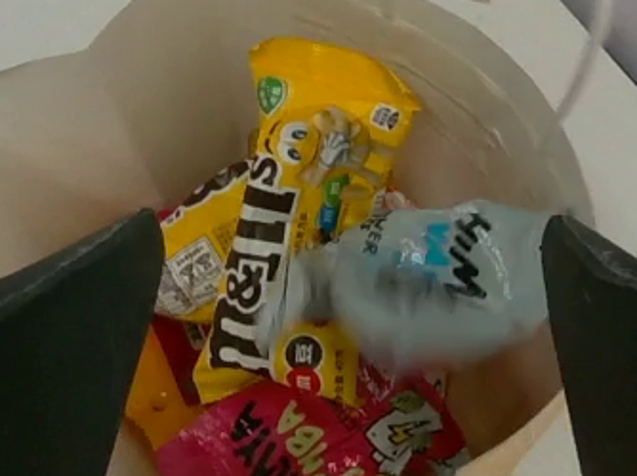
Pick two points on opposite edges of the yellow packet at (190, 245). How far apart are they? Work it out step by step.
Physical size ~ 5.2 cm
Edge pixels: (173, 316), (207, 181)
Apparent size = sqrt((207 - 173)**2 + (316 - 181)**2) = 139 px
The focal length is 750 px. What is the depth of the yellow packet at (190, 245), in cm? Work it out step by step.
Depth = focal length * physical size / apparent size = 750 * 5.2 / 139 = 28.1 cm
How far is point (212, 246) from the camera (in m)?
0.274
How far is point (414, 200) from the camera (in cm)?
29.1
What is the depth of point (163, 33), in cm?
26.1
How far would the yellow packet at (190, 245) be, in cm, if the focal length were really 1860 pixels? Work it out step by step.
Depth = focal length * physical size / apparent size = 1860 * 5.2 / 139 = 69.6 cm
